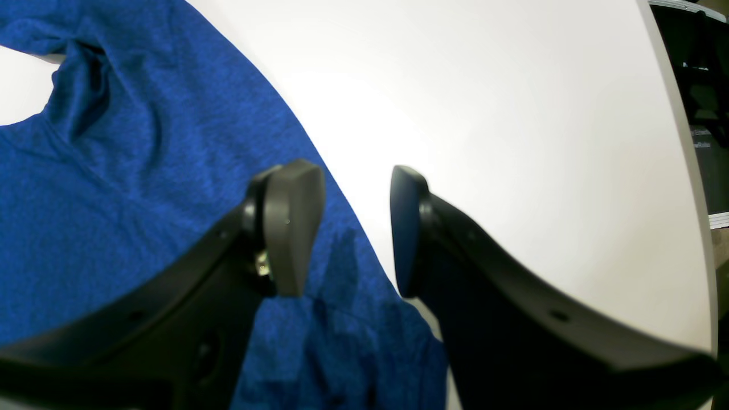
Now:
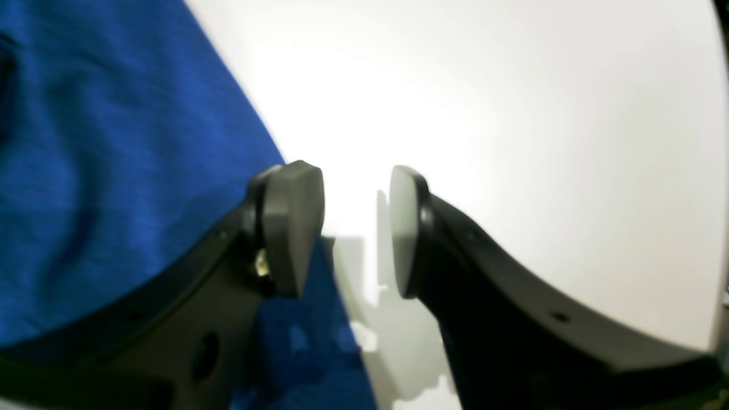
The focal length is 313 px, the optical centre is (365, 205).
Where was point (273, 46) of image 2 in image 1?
[248, 16]
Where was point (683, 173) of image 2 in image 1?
[580, 22]
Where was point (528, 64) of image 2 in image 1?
out of view
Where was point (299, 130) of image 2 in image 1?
[273, 59]
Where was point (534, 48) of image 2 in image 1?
out of view
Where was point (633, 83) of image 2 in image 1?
out of view
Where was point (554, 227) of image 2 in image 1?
[472, 82]
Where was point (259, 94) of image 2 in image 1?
[245, 45]
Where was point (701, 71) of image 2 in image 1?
out of view
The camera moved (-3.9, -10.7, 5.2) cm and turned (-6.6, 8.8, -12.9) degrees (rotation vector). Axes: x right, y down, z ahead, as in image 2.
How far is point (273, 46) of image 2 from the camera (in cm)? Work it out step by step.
Match in image 1: (248, 16)
Lens distortion: small
Corrected for the turn = (248, 16) rotated by (6.6, -8.8, 12.9) degrees = (235, -84)
Parallax in y = -84 - 46 = -130 px
Pixels from centre = -84 - 205 = -289 px
Depth = (focal length * move down - pixels from centre * move ahead) / parallax = (313 * (-10.7) - (-289) * 5.2) / (-130) = (-3349.1 - (-1502.8)) / (-130) = -1846.3 / (-130) = 14.2 cm
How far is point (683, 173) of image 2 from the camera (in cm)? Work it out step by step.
Match in image 1: (580, 22)
Lens distortion: small
Corrected for the turn = (580, 22) rotated by (6.6, -8.8, 12.9) degrees = (563, 39)
Parallax in y = 39 - 173 = -134 px
Pixels from centre = 39 - 205 = -166 px
Depth = (focal length * move down - pixels from centre * move ahead) / parallax = (313 * (-10.7) - (-166) * 5.2) / (-134) = (-3349.1 - (-863.2)) / (-134) = -2485.9 / (-134) = 18.6 cm
